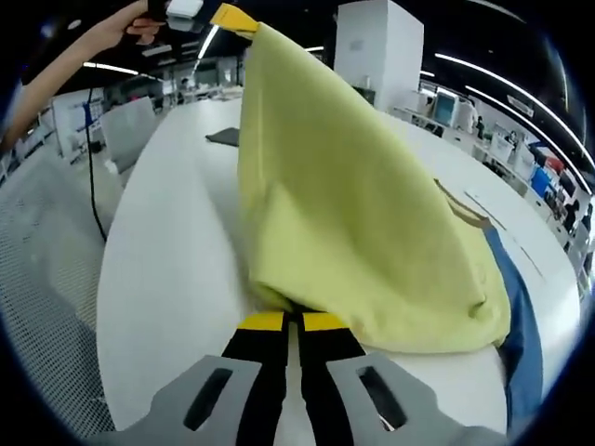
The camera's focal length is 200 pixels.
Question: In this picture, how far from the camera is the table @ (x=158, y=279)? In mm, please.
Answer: 126

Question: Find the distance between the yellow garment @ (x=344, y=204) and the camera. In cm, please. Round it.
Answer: 13

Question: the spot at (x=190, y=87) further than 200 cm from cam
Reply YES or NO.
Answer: YES

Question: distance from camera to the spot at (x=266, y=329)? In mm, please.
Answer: 82

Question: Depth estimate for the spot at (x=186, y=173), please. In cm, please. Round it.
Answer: 26

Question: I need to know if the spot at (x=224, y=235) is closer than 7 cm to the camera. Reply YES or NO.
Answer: NO

